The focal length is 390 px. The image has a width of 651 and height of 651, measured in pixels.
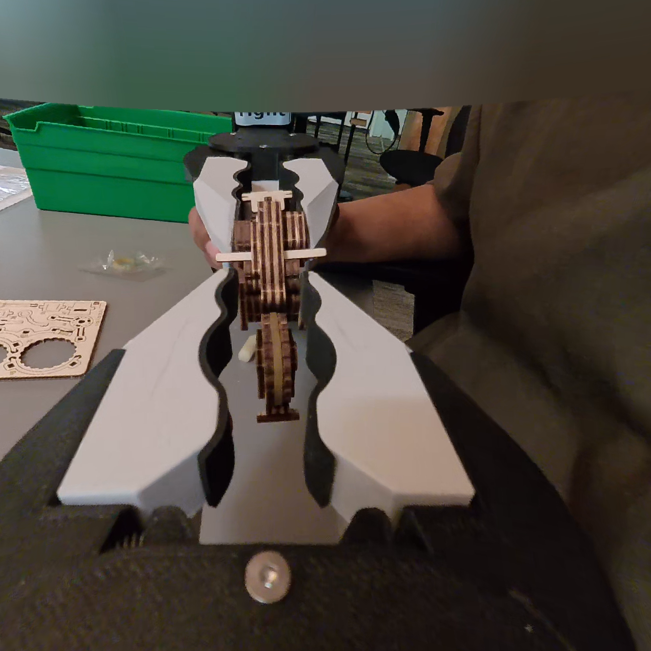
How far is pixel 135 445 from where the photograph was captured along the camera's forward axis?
68 mm

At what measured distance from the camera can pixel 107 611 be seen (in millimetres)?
45

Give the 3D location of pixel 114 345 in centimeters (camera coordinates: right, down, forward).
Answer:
(-15.6, 1.4, 27.1)

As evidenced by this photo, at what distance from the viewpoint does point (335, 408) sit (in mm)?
81

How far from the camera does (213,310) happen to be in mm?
104

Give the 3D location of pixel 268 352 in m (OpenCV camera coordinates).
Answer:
(-0.021, 0.009, 0.136)

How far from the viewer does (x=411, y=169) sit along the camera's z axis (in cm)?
219.3

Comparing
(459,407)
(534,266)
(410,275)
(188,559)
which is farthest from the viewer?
(410,275)

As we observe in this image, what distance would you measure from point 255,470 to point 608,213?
20.5cm

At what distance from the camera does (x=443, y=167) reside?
0.398 m

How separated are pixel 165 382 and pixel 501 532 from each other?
2.58 inches

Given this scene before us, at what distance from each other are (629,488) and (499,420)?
75 mm

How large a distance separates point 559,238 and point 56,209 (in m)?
0.500

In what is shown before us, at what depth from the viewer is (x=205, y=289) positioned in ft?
0.369

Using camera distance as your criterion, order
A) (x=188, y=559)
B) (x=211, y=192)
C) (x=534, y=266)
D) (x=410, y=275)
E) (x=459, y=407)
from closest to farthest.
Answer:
(x=188, y=559) → (x=459, y=407) → (x=211, y=192) → (x=534, y=266) → (x=410, y=275)

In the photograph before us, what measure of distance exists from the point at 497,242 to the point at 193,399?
0.755ft

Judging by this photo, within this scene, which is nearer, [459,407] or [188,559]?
[188,559]

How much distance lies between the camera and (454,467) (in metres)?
0.073

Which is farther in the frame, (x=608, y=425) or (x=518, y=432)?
(x=518, y=432)

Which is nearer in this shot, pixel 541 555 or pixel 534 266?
pixel 541 555

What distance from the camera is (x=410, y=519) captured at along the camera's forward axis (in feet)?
0.216

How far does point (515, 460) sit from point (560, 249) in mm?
157

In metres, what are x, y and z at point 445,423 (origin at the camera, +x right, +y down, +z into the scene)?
(0.022, 0.019, 0.081)
